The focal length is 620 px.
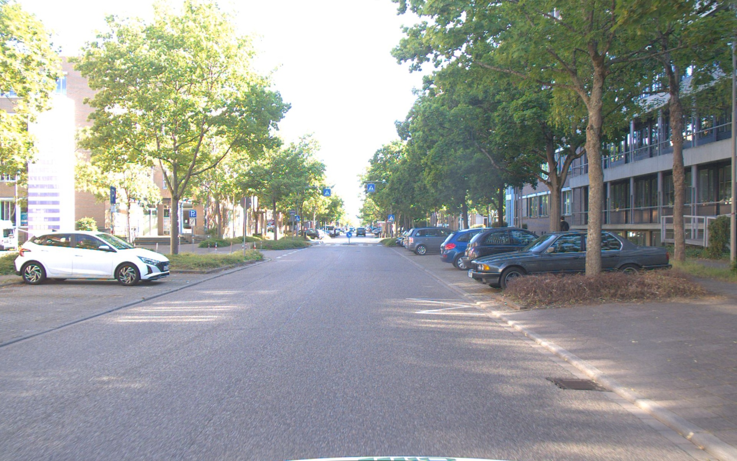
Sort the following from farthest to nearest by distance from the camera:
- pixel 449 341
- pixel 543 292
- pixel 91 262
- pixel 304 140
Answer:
pixel 304 140 → pixel 91 262 → pixel 543 292 → pixel 449 341

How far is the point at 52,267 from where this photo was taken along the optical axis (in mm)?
17175

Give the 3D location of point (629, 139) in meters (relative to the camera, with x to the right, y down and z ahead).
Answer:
(16.62, -5.43, 40.35)

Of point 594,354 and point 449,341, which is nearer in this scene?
point 594,354

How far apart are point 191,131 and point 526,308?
50.0ft

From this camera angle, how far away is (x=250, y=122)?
74.5 ft

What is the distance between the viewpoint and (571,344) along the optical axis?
8.44m

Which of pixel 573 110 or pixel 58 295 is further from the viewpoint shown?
pixel 573 110

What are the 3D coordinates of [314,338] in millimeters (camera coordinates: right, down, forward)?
(-838, 1494, 8717)

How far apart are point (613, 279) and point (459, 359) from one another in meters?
6.39

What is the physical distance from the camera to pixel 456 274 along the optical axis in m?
21.4

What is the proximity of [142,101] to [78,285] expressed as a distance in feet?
25.0

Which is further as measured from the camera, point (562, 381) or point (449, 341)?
point (449, 341)

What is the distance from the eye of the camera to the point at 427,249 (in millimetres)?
37680

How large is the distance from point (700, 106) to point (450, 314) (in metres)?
14.1

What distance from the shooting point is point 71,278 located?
1725 centimetres

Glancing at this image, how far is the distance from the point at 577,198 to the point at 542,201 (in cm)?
1066

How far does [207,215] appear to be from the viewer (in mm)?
69236

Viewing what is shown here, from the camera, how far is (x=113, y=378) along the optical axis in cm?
648

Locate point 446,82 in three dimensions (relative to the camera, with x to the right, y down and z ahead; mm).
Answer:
(1673, -3208, 14476)

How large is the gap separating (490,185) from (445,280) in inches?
976

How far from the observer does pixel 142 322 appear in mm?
10745

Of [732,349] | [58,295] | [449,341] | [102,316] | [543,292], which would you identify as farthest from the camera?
[58,295]
